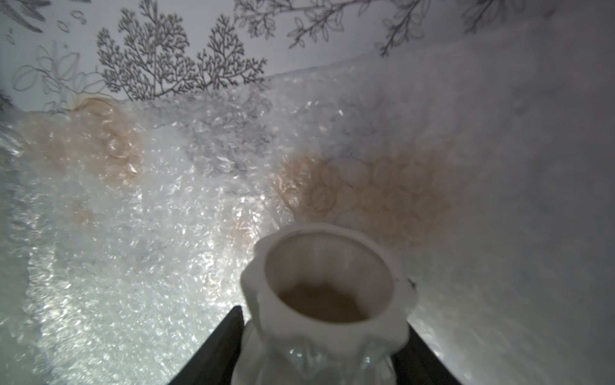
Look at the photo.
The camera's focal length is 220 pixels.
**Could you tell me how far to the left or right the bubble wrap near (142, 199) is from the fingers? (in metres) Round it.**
Left: 0.09 meters

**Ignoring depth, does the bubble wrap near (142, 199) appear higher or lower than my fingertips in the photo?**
Higher

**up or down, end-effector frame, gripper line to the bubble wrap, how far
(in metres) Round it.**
Up: 0.03 meters

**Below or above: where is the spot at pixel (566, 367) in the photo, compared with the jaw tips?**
Below

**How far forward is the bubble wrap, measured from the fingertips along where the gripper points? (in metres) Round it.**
0.04 meters

